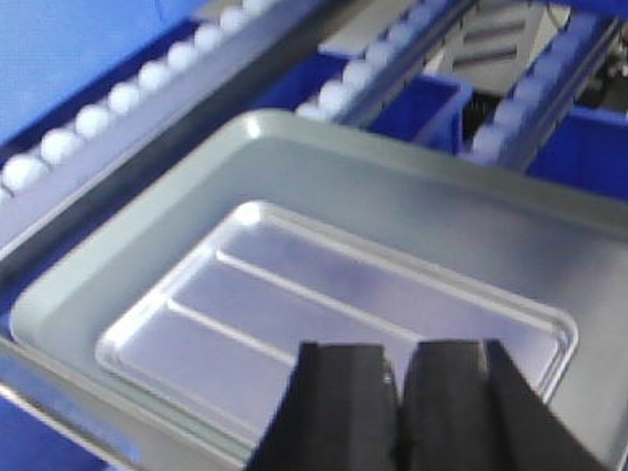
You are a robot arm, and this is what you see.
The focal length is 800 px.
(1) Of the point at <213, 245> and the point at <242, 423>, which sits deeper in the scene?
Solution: point at <213, 245>
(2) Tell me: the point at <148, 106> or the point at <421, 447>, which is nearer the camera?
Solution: point at <421, 447>
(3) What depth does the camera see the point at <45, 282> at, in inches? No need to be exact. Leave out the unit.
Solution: 19
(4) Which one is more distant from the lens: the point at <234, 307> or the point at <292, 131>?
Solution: point at <292, 131>
